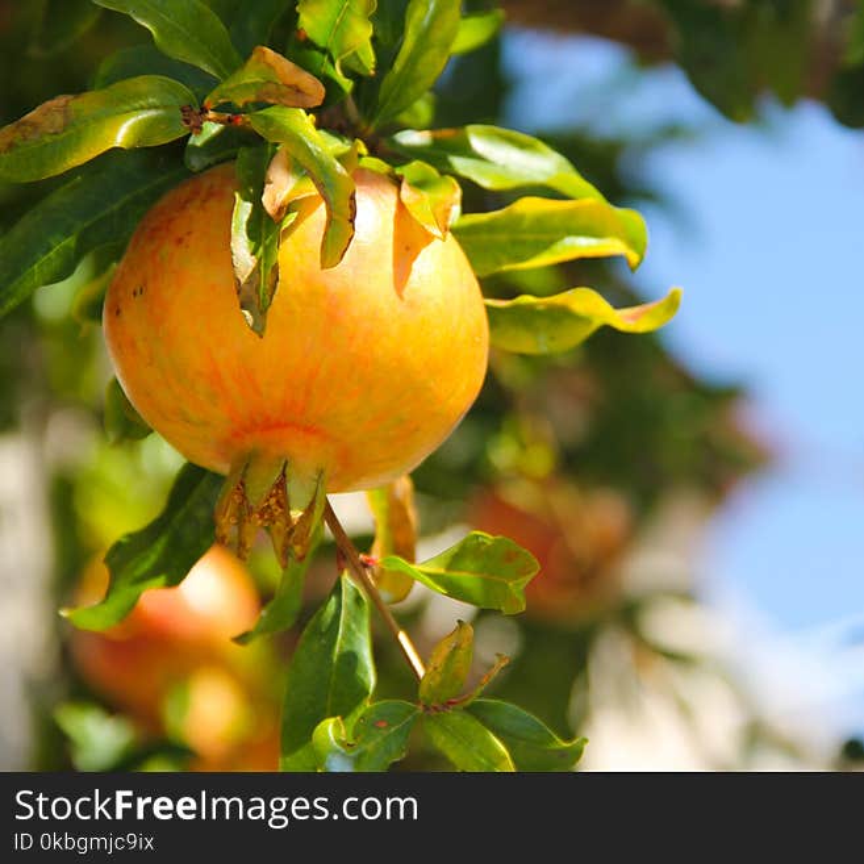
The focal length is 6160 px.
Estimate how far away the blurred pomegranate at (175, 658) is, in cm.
231.0
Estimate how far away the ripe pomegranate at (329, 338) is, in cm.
124.1
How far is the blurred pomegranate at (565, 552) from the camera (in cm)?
252.5
